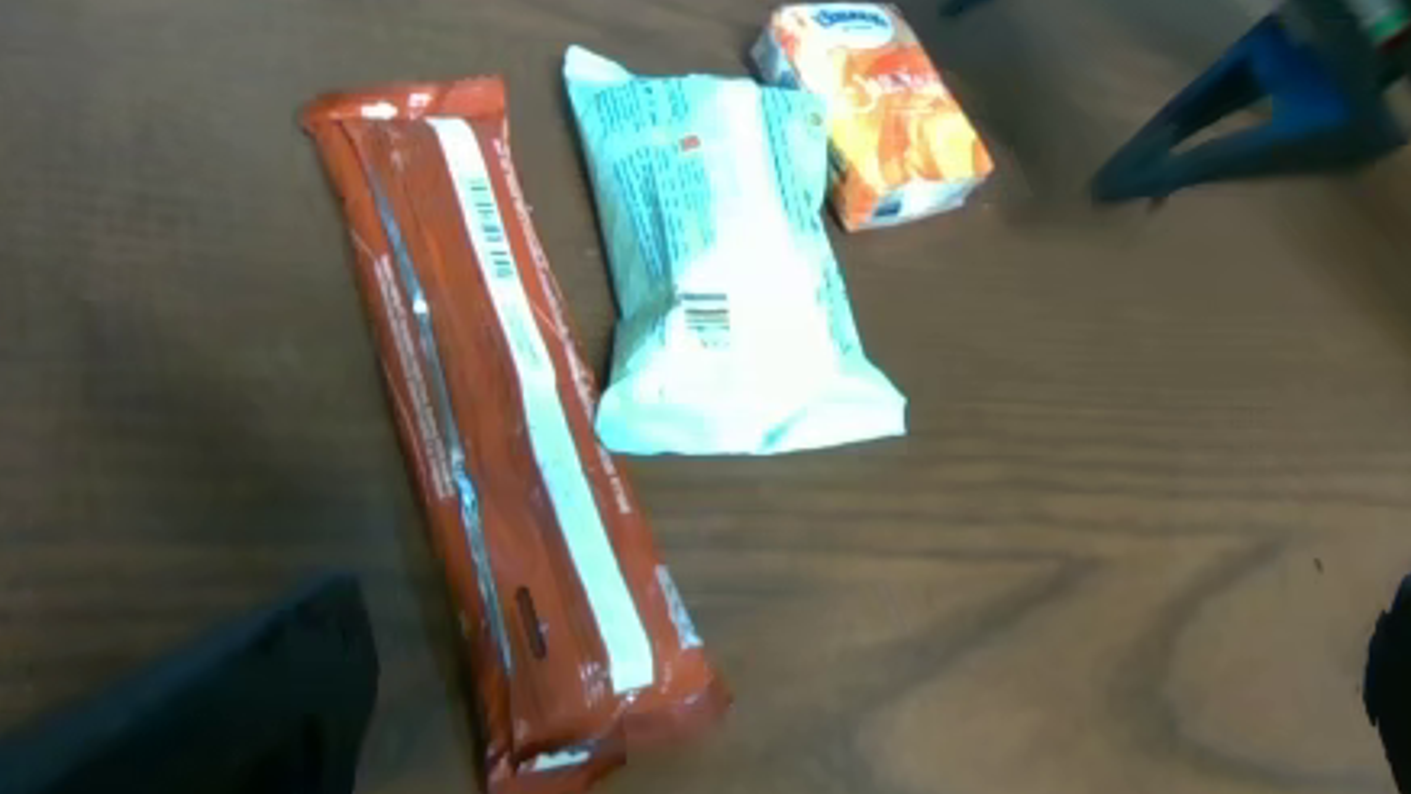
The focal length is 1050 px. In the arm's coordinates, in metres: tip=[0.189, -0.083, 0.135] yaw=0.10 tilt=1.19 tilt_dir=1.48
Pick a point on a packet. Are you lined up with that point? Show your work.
Packet: pixel (595, 682)
Where the gripper would land if it went straight down: below the picture
Offset right in the picture ~ 0.005 m
Offset up in the picture ~ 0.034 m
Picture right, in the arm's axes = (cos(yaw), sin(yaw)) = (cos(0.10), sin(0.10)) = (0.995, 0.100)
Picture up, in the arm's axes = (-sin(yaw), cos(yaw)) = (-0.100, 0.995)
Move = offset right * picture right + offset up * picture up = 0.005 * (0.995, 0.100) + 0.034 * (-0.100, 0.995) = (0.002, 0.034) m
New position = tip + move = (0.189, -0.083) + (0.002, 0.034) = (0.191, -0.049) m
Distance to move = sqrt(0.002**2 + 0.034**2) = 0.034 m
Lined up (within 0.02 m)? 0.034 >= 0.02, so no
